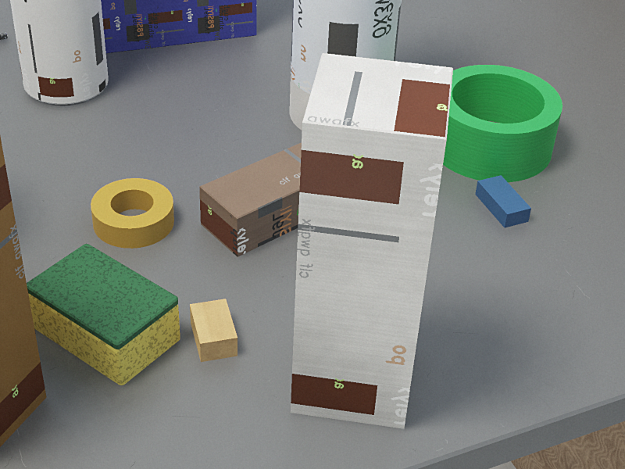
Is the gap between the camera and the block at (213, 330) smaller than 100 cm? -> Yes.
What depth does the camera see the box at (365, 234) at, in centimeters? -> Looks like 56.9 cm.
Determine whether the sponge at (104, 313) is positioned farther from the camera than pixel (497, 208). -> No.
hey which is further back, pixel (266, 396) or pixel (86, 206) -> pixel (86, 206)
